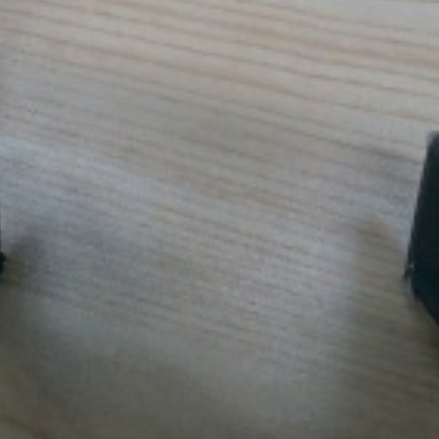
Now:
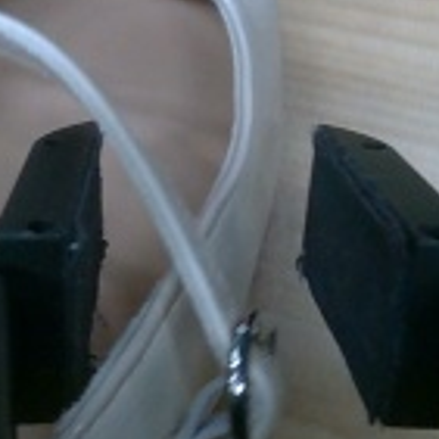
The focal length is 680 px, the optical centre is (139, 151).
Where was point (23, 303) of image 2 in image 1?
on the gripper
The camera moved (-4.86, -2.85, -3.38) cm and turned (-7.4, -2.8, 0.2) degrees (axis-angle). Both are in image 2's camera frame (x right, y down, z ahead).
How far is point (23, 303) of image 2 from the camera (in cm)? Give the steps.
Same point in image 1: it moves with the camera, so can't triangulate
Estimated depth ≈ 7.3 cm
